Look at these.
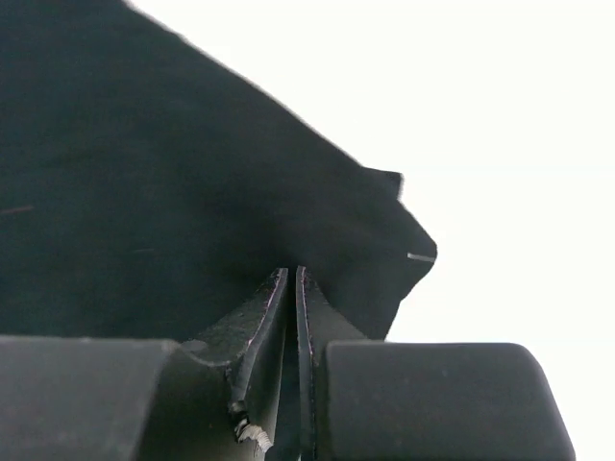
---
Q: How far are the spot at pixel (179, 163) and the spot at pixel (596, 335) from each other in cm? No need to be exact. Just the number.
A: 28
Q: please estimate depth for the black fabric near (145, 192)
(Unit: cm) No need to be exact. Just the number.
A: 15
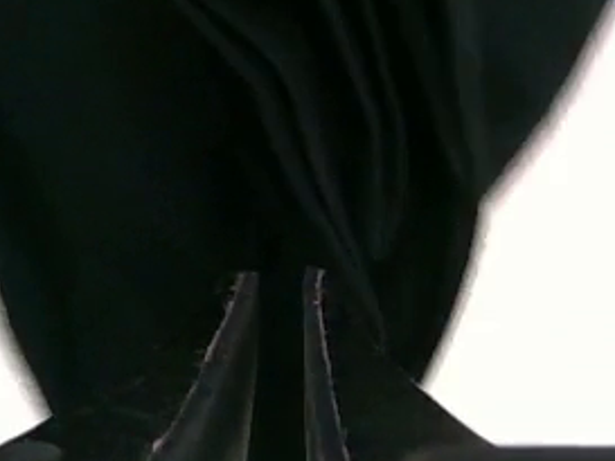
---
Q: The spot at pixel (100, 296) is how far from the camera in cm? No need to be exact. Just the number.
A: 21
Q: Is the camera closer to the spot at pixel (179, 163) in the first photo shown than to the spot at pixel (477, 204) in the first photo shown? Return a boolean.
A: true
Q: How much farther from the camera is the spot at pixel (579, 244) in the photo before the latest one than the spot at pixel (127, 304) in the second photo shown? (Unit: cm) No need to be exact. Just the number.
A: 3
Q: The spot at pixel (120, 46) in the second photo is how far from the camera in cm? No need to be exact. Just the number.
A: 20
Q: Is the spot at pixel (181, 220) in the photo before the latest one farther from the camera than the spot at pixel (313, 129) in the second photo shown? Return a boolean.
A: false
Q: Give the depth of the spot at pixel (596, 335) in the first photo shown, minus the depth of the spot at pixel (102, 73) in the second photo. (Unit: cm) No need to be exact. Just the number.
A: 5
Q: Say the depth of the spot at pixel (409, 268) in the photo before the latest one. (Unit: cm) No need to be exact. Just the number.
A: 18
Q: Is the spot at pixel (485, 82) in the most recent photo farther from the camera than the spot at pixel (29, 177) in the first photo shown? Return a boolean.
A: true
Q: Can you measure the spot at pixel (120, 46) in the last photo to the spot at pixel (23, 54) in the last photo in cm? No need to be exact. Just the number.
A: 2
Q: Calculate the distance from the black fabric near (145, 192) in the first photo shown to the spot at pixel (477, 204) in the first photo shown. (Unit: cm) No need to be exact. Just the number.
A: 19
